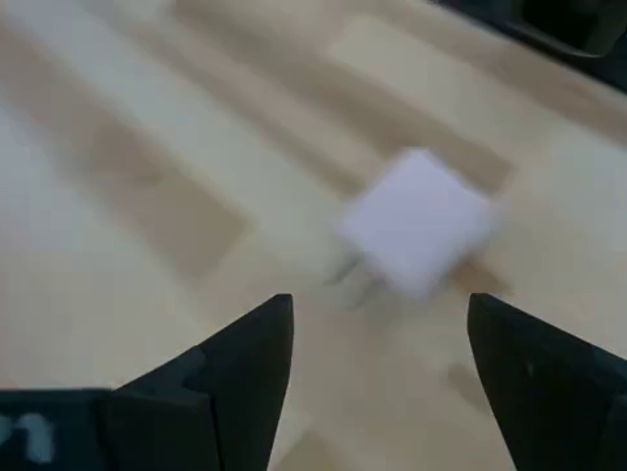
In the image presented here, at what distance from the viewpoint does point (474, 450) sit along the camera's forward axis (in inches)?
5.42

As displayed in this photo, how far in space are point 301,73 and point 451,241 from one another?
0.122 metres

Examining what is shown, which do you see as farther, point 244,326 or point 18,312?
point 18,312

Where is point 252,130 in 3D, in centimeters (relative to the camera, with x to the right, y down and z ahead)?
(-2.9, -5.1, 20.8)

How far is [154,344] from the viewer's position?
7.08 inches

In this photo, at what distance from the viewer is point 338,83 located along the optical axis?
20.6cm

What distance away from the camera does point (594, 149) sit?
0.164m

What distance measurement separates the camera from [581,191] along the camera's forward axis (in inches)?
6.26

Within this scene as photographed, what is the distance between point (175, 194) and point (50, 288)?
71 millimetres

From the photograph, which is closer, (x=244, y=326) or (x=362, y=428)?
(x=244, y=326)

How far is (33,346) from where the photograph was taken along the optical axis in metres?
0.194

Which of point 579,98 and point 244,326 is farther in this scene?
point 579,98

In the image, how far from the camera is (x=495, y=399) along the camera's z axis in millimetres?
89

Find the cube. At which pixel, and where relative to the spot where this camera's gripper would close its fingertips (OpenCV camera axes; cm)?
(419, 238), offset (1.8, -1.9, 3.4)

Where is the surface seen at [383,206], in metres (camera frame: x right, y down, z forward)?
(0.025, -0.010, 0.149)

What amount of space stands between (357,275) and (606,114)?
12.5cm

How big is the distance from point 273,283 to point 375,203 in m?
0.056

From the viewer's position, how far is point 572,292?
0.147 m
